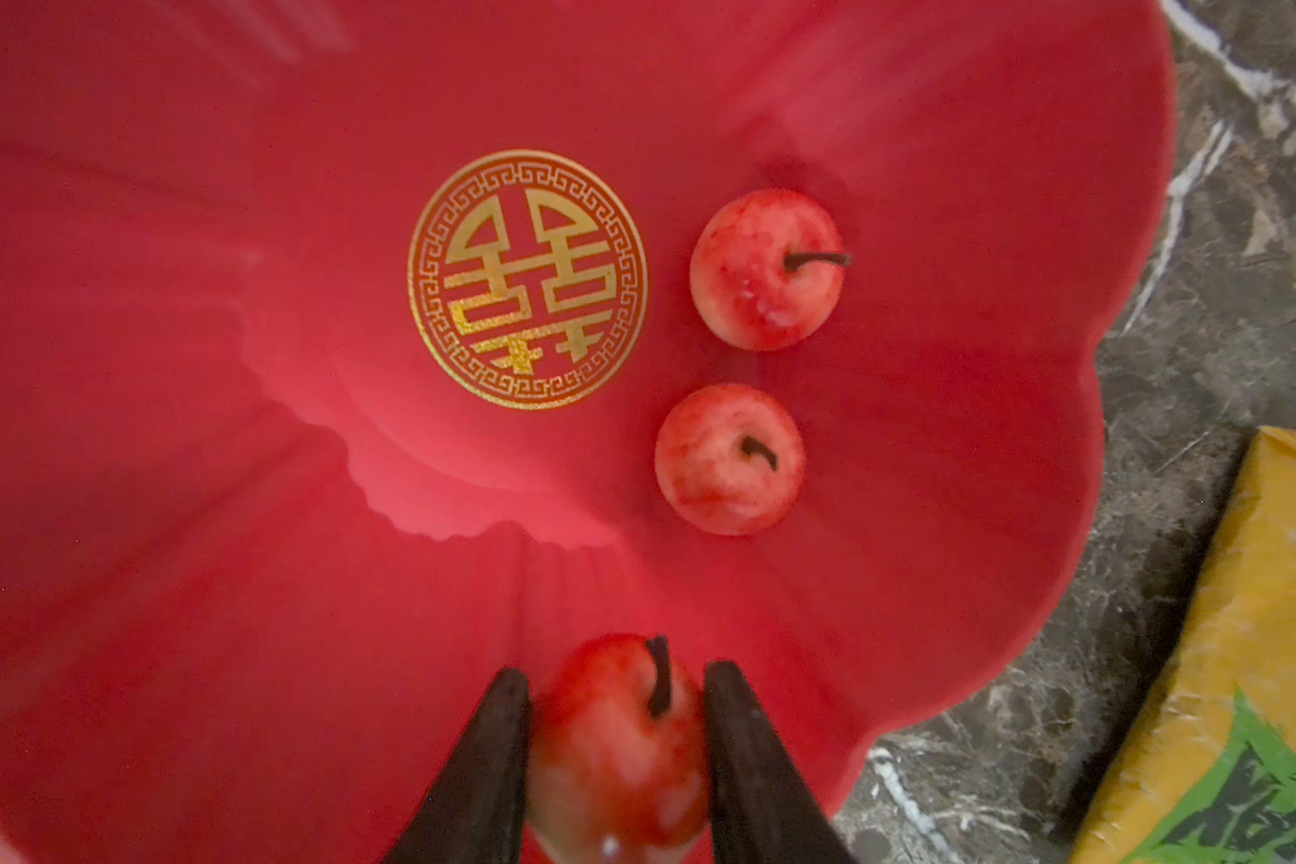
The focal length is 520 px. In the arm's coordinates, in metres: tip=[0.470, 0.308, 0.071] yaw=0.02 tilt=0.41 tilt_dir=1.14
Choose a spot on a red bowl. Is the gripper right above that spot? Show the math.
Red bowl: pixel (243, 507)
Going straight down, the gripper lands at: (620, 695)
Error right in the image ≈ -0.077 m
Error up in the image ≈ 0.028 m
Image right, in the arm's axes = (cos(yaw), sin(yaw)) = (cos(0.02), sin(0.02)) = (1.000, 0.020)
Image up, in the arm's axes = (-sin(yaw), cos(yaw)) = (-0.020, 1.000)
Move = error right · image right + error up · image up = -0.077 · (1.000, 0.020) + 0.028 · (-0.020, 1.000) = (-0.078, 0.026) m
New position = tip + move = (0.470, 0.308) + (-0.078, 0.026) = (0.392, 0.334) m
Length of the move = √((-0.078)² + 0.026²) = 0.082 m
Lined up (within 0.02 m)? 0.082 ≥ 0.02, so no
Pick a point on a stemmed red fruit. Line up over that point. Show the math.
Stemmed red fruit: pixel (770, 258)
Going straight down, the gripper lands at: (620, 695)
Error right in the image ≈ 0.036 m
Error up in the image ≈ 0.078 m
Image right, in the arm's axes = (cos(yaw), sin(yaw)) = (cos(0.02), sin(0.02)) = (1.000, 0.020)
Image up, in the arm's axes = (-sin(yaw), cos(yaw)) = (-0.020, 1.000)
Move = error right · image right + error up · image up = 0.036 · (1.000, 0.020) + 0.078 · (-0.020, 1.000) = (0.034, 0.079) m
New position = tip + move = (0.470, 0.308) + (0.034, 0.079) = (0.504, 0.387) m
Length of the move = √(0.034² + 0.079²) = 0.086 m
Lined up already (within 0.02 m)? 0.086 ≥ 0.02, so no
